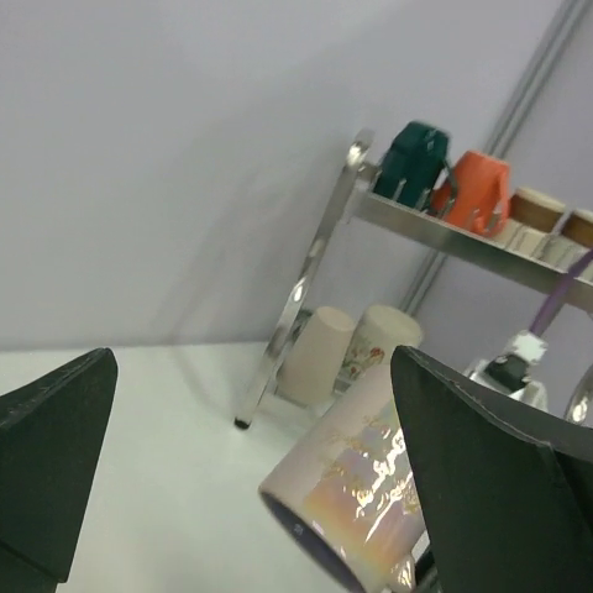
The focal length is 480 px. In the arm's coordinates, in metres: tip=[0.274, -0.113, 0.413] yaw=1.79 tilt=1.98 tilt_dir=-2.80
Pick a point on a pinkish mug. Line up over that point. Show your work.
Pinkish mug: pixel (347, 494)
Where the gripper would land: below the image
Error right in the image ≈ 0.081 m
Error up in the image ≈ 0.057 m
Image right, in the arm's axes = (cos(yaw), sin(yaw)) = (cos(1.79), sin(1.79)) = (-0.217, 0.976)
Image up, in the arm's axes = (-sin(yaw), cos(yaw)) = (-0.976, -0.217)
Move = error right × image right + error up × image up = 0.081 × (-0.217, 0.976) + 0.057 × (-0.976, -0.217) = (-0.073, 0.067) m
Target = tip + move = (0.274, -0.113) + (-0.073, 0.067) = (0.201, -0.046) m
Distance to move = √((-0.073)² + 0.067²) = 0.099 m
Lined up to begin with (within 0.02 m)? 0.099 ≥ 0.02, so no
